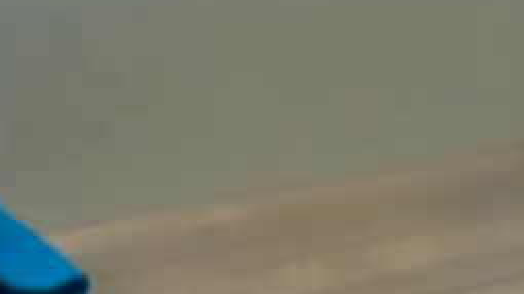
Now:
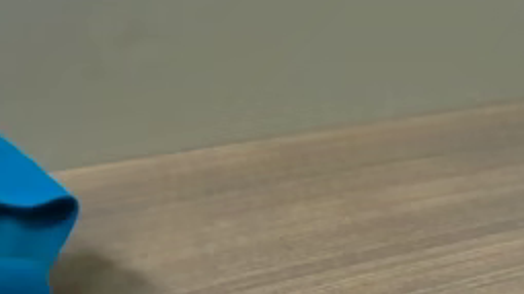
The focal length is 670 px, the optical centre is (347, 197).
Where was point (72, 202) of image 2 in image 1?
[84, 281]
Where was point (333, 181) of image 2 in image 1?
[323, 240]
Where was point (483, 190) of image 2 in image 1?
[462, 247]
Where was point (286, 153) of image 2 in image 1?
[279, 211]
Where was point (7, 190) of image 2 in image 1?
[25, 273]
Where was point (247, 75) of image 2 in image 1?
[242, 138]
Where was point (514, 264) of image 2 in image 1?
out of view
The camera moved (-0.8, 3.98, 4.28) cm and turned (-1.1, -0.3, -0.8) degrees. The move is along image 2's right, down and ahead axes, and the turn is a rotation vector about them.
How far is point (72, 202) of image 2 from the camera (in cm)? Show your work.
In image 1: (84, 281)
Lens distortion: small
Without the rotation = (84, 281) rotated by (1.1, 0.3, 0.8) degrees = (88, 264)
Disparity in y = 264 − 202 = 62 px
Pixels from centre = 264 − 197 = 67 px
Depth = (focal length × move down − pixels from centre × move ahead) ÷ disparity = (670 × 3.98 − 67 × 4.28) ÷ 62 = (2666.6 − 286.76) ÷ 62 = 2379.84 ÷ 62 = 38.4 cm
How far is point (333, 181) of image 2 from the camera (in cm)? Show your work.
In image 1: (323, 240)
Lens distortion: small
Without the rotation = (323, 240) rotated by (1.1, 0.3, 0.8) degrees = (326, 227)
Disparity in y = 227 − 181 = 46 px
Pixels from centre = 227 − 197 = 30 px
Depth = (focal length × move down − pixels from centre × move ahead) ÷ disparity = (670 × 3.98 − 30 × 4.28) ÷ 46 = (2666.6 − 128.4) ÷ 46 = 2538.2 ÷ 46 = 55.2 cm
